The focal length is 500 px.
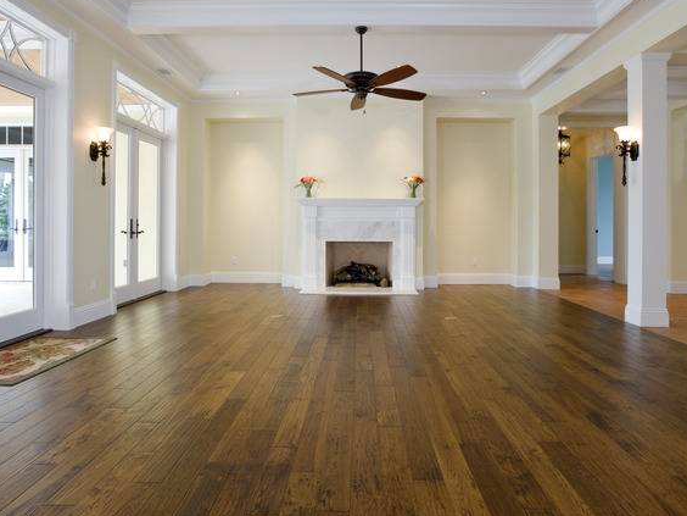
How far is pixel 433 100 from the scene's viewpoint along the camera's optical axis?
8152 mm

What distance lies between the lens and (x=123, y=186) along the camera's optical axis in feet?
21.4

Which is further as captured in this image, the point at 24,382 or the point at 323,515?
the point at 24,382

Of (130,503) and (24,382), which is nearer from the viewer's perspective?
(130,503)

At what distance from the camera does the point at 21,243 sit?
176 inches

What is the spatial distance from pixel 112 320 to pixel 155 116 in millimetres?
3504

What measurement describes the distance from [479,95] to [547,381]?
592 cm

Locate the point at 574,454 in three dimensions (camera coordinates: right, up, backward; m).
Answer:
(1.01, -0.86, -2.15)

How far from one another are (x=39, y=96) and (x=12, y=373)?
8.70 feet

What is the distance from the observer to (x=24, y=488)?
6.20ft

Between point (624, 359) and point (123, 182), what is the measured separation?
5993 millimetres

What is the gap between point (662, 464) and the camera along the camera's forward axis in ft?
6.72

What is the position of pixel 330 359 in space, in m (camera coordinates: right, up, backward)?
(-0.10, -0.77, -3.77)

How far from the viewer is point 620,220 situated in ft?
29.7

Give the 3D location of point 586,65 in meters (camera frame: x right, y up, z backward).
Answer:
(3.11, 2.46, -6.28)

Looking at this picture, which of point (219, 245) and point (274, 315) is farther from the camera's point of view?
point (219, 245)

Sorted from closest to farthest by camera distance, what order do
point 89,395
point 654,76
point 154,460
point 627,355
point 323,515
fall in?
point 323,515, point 154,460, point 89,395, point 627,355, point 654,76

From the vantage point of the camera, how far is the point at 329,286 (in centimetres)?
812

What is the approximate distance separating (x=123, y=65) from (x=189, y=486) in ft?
18.3

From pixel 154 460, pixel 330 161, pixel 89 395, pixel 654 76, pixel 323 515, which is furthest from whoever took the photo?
pixel 330 161

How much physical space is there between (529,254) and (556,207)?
89 cm

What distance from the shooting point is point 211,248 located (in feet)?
28.7

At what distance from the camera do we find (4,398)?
292cm
